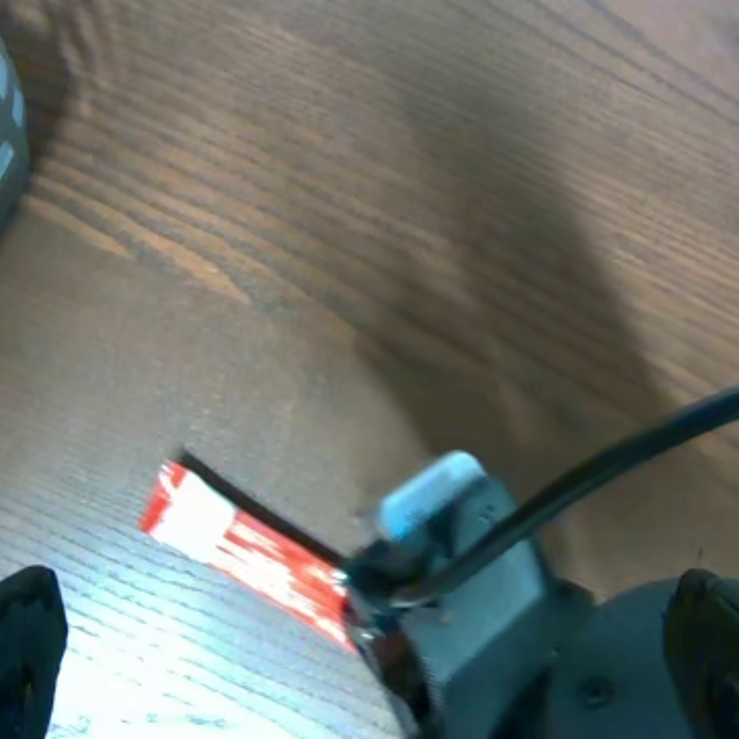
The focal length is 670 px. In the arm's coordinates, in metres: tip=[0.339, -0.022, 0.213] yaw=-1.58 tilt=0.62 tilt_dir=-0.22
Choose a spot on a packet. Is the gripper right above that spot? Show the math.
Packet: at (243, 542)
Going straight down, the gripper lands at: (287, 513)
Gap right in the picture ≈ -0.021 m
Gap up in the picture ≈ -0.013 m
Picture right, in the arm's axes = (cos(yaw), sin(yaw)) = (cos(-1.58), sin(-1.58)) = (-0.009, -1.000)
Picture up, in the arm's axes = (-sin(yaw), cos(yaw)) = (1.000, -0.009)
Move = gap right × picture right + gap up × picture up = -0.021 × (-0.009, -1.000) + (-0.013) × (1.000, -0.009) = (-0.013, 0.021) m
Target = tip + move = (0.339, -0.022) + (-0.013, 0.021) = (0.326, -0.001) m
Distance to move = √((-0.013)² + 0.021²) = 0.025 m
Lined up (within 0.02 m)? 0.025 ≥ 0.02, so no
